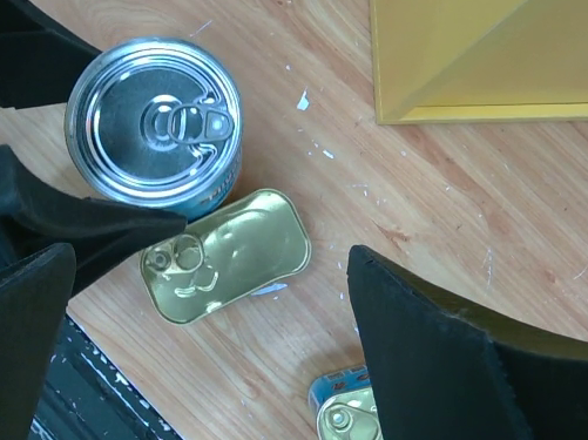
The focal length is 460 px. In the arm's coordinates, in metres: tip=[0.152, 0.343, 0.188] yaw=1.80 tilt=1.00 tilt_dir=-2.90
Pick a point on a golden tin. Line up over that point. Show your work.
Golden tin: at (251, 244)
Going straight down, the gripper lands at: (221, 258)
Offset right in the picture ≈ 0.018 m
Offset up in the picture ≈ 0.008 m
Picture right, in the arm's axes = (cos(yaw), sin(yaw)) = (cos(1.80), sin(1.80)) = (-0.227, 0.974)
Picture up, in the arm's axes = (-sin(yaw), cos(yaw)) = (-0.974, -0.227)
Move = offset right * picture right + offset up * picture up = 0.018 * (-0.227, 0.974) + 0.008 * (-0.974, -0.227) = (-0.012, 0.016) m
New position = tip + move = (0.152, 0.343) + (-0.012, 0.016) = (0.140, 0.359) m
Distance to move = sqrt((-0.012)^2 + 0.016^2) = 0.02000 m
Lined up before moving (within 0.02 m)? 0.02000 >= 0.02, so no
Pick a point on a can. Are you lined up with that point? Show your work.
Can: at (155, 107)
Going straight down, the gripper lands at: (221, 258)
Offset right in the picture ≈ -0.030 m
Offset up in the picture ≈ 0.072 m
Picture right, in the arm's axes = (cos(yaw), sin(yaw)) = (cos(1.80), sin(1.80)) = (-0.227, 0.974)
Picture up, in the arm's axes = (-sin(yaw), cos(yaw)) = (-0.974, -0.227)
Move = offset right * picture right + offset up * picture up = -0.030 * (-0.227, 0.974) + 0.072 * (-0.974, -0.227) = (-0.063, -0.046) m
New position = tip + move = (0.152, 0.343) + (-0.063, -0.046) = (0.089, 0.297) m
Distance to move = sqrt((-0.063)^2 + (-0.046)^2) = 0.078 m
Lined up (within 0.02 m)? 0.078 >= 0.02, so no
